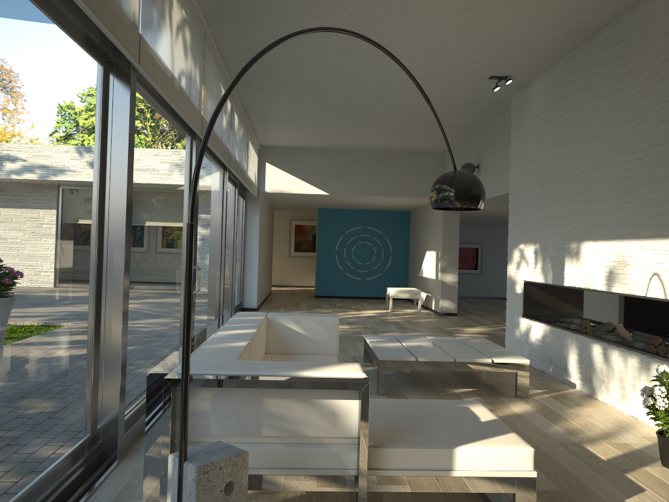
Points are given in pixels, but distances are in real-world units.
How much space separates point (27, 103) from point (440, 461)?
6.95ft

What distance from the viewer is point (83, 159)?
9.12 ft

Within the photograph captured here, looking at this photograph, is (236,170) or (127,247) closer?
(127,247)

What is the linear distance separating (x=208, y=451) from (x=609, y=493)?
205 centimetres

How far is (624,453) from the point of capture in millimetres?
3391

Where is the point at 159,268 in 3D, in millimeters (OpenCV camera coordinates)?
(-1191, 168, 3933)

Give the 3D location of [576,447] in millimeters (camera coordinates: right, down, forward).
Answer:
(1455, 1225, 3483)

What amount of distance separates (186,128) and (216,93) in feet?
3.93

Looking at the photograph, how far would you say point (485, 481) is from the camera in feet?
7.54

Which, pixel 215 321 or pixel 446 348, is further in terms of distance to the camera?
pixel 446 348

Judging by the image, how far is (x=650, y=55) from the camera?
13.5ft

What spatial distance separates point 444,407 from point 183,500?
4.97 ft

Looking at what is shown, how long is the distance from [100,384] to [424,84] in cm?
488

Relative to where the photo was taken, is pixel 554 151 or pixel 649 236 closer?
pixel 649 236

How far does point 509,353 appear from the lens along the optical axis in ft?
16.4

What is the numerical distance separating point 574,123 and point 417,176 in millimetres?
5650

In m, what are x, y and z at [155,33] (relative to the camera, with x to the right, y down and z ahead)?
(-1.05, -1.24, 3.40)

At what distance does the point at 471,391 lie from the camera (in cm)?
483

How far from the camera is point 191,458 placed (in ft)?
5.89

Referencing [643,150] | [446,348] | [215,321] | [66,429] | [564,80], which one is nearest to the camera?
[66,429]

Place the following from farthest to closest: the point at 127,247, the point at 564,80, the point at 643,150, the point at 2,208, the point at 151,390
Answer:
the point at 564,80 > the point at 643,150 > the point at 127,247 > the point at 151,390 > the point at 2,208

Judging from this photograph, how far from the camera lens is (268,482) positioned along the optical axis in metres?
2.26

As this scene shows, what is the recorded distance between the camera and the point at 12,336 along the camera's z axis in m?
2.15
